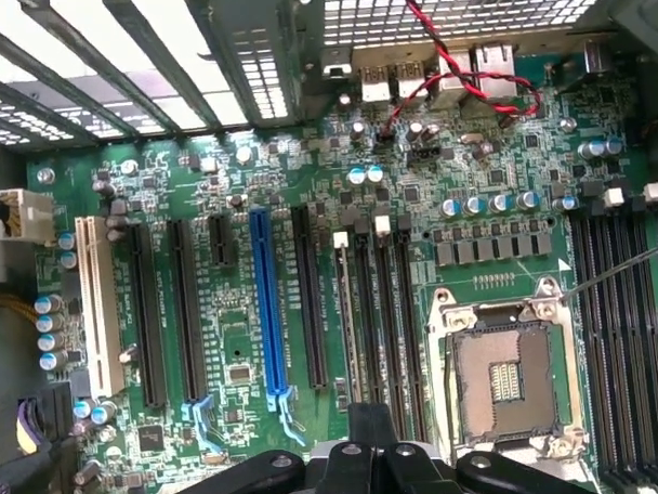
[request] Please determine how far apart the surface at (184, 291) and the surface at (402, 145) are. (in mm)
[reply] around 132 millimeters
[request] In this photo, does the surface at (657, 283) lie less than 100 millimeters from the point the shot was taken from? Yes or no?
[reply] no
[request] The surface at (432, 139): less than 120 millimeters from camera? Yes or no?
[reply] no
[request] how about the surface at (548, 358), is it farther than 130 millimeters from the camera
Yes or no?
[reply] yes
[request] For this image, determine the depth of the surface at (402, 145). (in mm)
[reply] around 222 millimeters
[request] Could you work out the distance between the surface at (657, 283) and the surface at (432, 139) (mm)?
[reply] around 142 millimeters
[request] Please report the distance between the lens and the surface at (655, 13). (in mm)
[reply] around 162 millimeters
